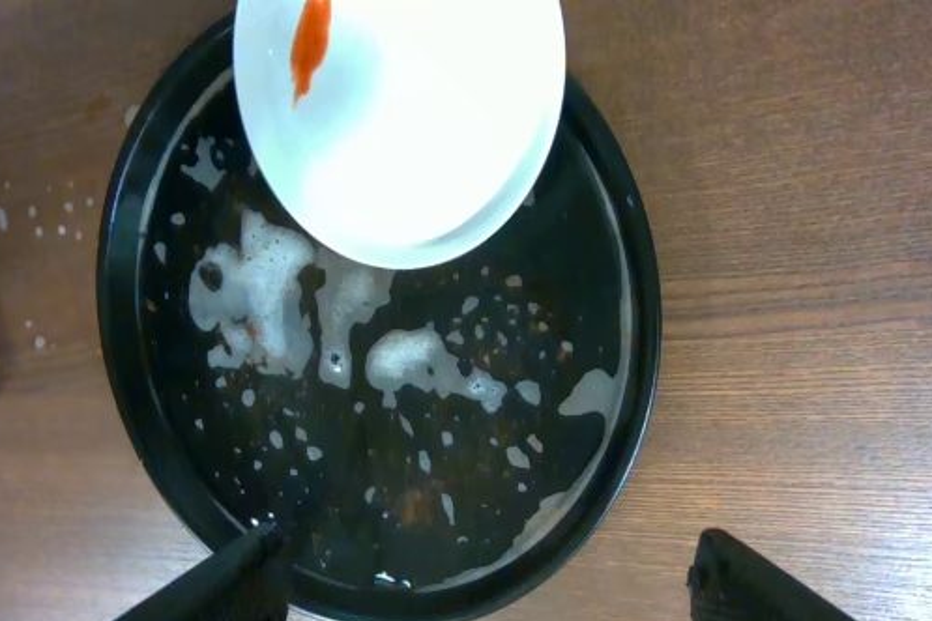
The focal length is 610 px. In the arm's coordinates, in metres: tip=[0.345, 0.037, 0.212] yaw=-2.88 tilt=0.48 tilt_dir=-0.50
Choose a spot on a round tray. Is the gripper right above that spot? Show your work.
Round tray: pixel (644, 320)
Going straight down, the gripper lands at: (640, 369)
Offset right in the image ≈ 0.001 m
Offset up in the image ≈ 0.023 m
Image right, in the arm's axes = (cos(yaw), sin(yaw)) = (cos(-2.88), sin(-2.88)) = (-0.966, -0.259)
Image up, in the arm's axes = (-sin(yaw), cos(yaw)) = (0.259, -0.966)
Move = offset right × image right + offset up × image up = 0.001 × (-0.966, -0.259) + 0.023 × (0.259, -0.966) = (0.005, -0.022) m
New position = tip + move = (0.345, 0.037) + (0.005, -0.022) = (0.350, 0.015) m
Distance to move = √(0.005² + (-0.022)²) = 0.023 m
Lined up (within 0.02 m)? 0.023 ≥ 0.02, so no
